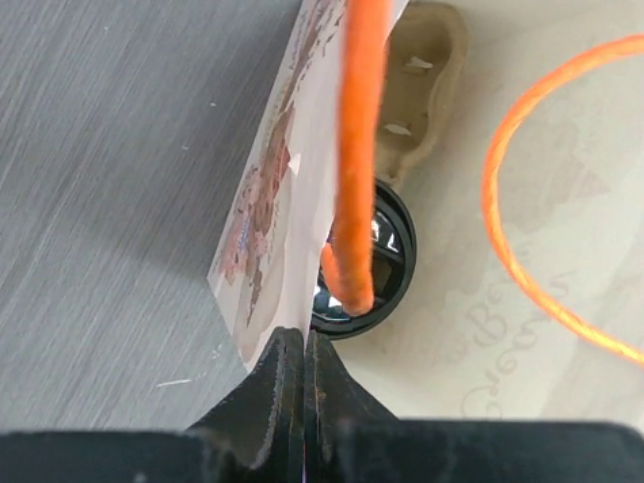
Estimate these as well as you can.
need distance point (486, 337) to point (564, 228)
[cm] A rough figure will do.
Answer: ~6 centimetres
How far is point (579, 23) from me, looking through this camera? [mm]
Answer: ~255 millimetres
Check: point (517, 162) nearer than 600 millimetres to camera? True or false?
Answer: true
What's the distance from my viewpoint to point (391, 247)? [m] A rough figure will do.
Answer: ~0.28 metres
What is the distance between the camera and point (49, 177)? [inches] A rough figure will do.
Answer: ~13 inches
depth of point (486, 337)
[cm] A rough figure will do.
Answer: ~24 centimetres
